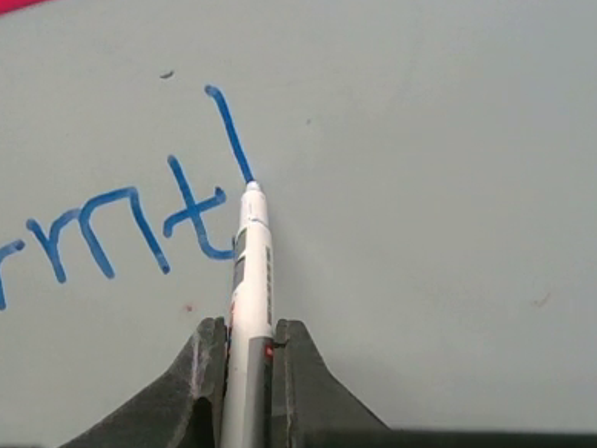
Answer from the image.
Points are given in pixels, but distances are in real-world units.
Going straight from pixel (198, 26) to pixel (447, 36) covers 69 millimeters.
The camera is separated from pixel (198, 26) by 185 millimeters.
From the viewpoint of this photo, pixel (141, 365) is 214 millimeters away.
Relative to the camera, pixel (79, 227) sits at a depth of 199 millimeters.
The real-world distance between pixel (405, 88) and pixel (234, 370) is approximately 105 millimeters.
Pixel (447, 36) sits 190 millimeters from the camera.
